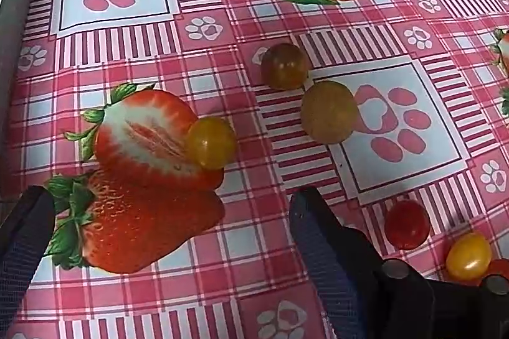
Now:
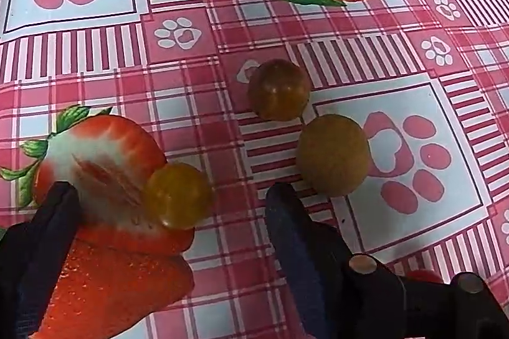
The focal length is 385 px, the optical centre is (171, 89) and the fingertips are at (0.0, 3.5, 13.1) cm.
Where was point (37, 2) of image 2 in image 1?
[86, 6]
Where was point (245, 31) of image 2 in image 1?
[257, 25]
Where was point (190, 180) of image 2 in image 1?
[219, 132]
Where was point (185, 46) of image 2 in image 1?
[210, 38]
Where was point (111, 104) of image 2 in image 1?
[154, 81]
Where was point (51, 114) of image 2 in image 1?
[105, 90]
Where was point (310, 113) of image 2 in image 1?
[310, 85]
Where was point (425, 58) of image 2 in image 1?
[408, 44]
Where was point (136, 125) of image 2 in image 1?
[175, 96]
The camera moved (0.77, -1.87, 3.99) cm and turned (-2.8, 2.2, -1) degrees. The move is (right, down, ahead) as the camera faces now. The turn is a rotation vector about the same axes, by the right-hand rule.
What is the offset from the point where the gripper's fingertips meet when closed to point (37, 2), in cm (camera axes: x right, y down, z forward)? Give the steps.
In image 1: (86, 6)
Lens distortion: too large to triangulate
Depth ≈ 17.6 cm
Right of the camera ≈ -6.5 cm
Down from the camera ≈ -4.2 cm
Offset = (right, down, depth) − fingertips = (-6.5, -4.2, 17.6) − (0.0, 3.5, 13.1) = (-6.5, -7.7, 4.5) cm
Would the fingertips close on that exact spot? no
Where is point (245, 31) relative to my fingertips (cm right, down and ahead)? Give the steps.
In image 1: (257, 25)
Lens distortion: small
With the camera's turn undone = (257, 25) rotated by (2.8, -2.2, 1) degrees = (244, 7)
Parallax in y = 7 − 31 = -24 px
Pixels from centre = 7 − 89 = -82 px
Depth = (focal length × move down − pixels from centre × move ahead) ÷ parallax = (385 × (-1.87) − (-82) × 3.99) ÷ (-24) = (-719.95 − (-327.18)) ÷ (-24) = -392.77 ÷ (-24) = 16.4 cm
Right of the camera = (x − centre x) × depth ÷ focal length = (245 − 171) × 16.4 ÷ 385 = 3.2 cm
Down from the camera = (y − centre y) × depth ÷ focal length = (31 − 89) × 16.4 ÷ 385 = -2.5 cm
Offset = (right, down, depth) − fingertips = (3.2, -2.5, 16.4) − (0.0, 3.5, 13.1) = (3.2, -6.0, 3.3) cm
Would the fingertips close on that exact spot? no
